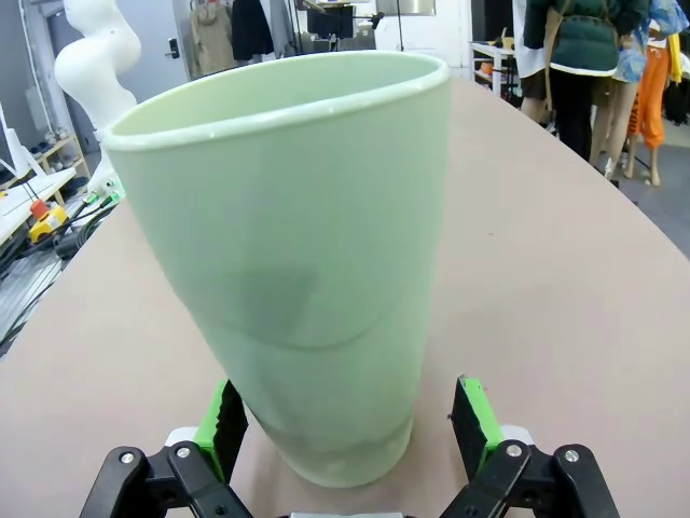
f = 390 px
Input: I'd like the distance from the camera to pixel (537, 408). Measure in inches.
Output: around 7.0 in
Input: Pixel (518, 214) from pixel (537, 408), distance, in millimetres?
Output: around 196 mm
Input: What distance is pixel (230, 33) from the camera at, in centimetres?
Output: around 310.0 cm
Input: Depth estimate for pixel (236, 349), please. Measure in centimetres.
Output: around 9.4 cm
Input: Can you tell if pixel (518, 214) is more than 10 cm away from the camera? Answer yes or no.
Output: yes
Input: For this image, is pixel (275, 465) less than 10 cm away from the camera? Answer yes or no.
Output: no
